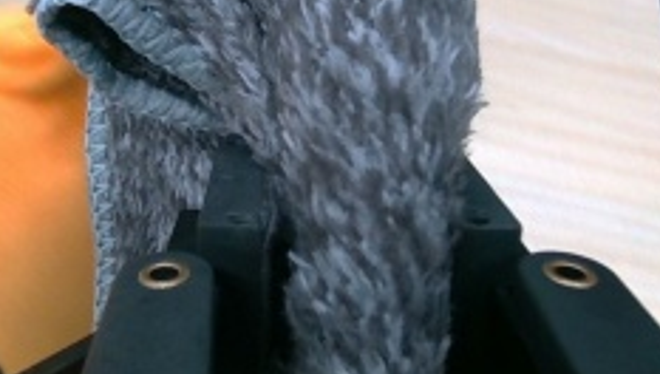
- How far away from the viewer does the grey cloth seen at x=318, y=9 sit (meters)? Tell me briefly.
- The estimated depth of the grey cloth seen at x=318, y=9 from the camera is 0.071 m.
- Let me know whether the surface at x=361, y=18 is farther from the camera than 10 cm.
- No
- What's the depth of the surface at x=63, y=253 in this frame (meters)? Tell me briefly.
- Seen from the camera, the surface at x=63, y=253 lies at a depth of 0.160 m.
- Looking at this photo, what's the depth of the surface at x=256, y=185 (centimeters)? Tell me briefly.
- The estimated depth of the surface at x=256, y=185 from the camera is 8.1 cm.
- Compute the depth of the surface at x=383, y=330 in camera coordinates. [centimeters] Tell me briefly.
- The z-distance from the camera to the surface at x=383, y=330 is 7.2 cm.
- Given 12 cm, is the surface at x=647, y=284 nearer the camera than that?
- No
